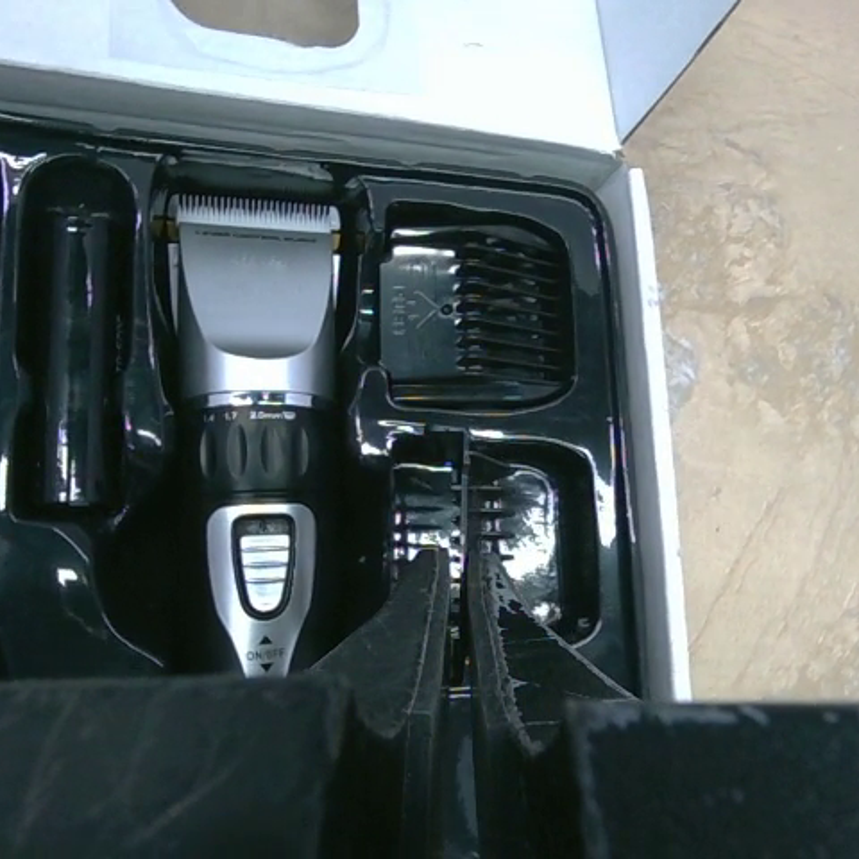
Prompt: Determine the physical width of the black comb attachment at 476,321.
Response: about 1.9 inches

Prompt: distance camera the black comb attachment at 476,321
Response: about 7.8 inches

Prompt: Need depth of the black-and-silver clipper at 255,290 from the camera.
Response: about 7.5 inches

